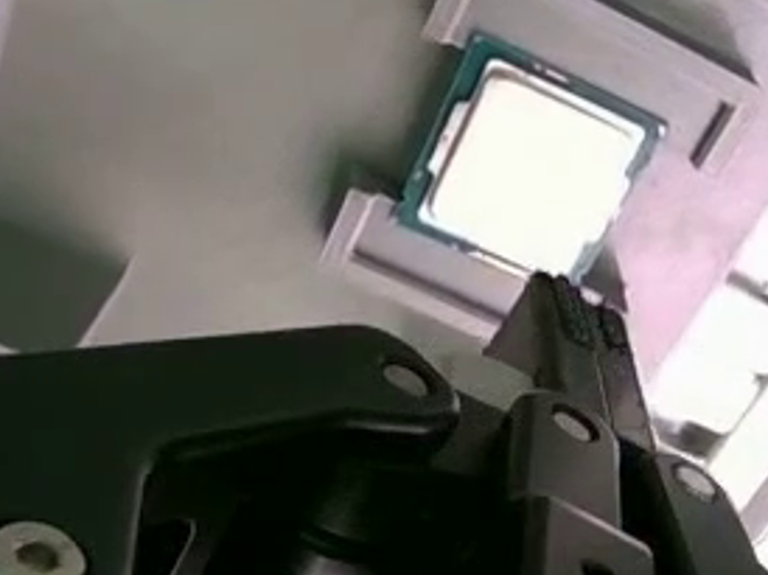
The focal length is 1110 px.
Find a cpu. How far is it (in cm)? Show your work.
Pixel: (522, 175)
Edges: (432, 123), (614, 212)
Apparent size = √((614 - 432)² + (212 - 123)²) = 203 px
Physical size ≈ 3.6 cm
Depth = focal length · physical size / apparent size = 1110 · 3.6 / 203 = 19.7 cm
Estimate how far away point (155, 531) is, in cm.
9.6
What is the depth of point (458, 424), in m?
0.12
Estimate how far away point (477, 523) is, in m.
0.11
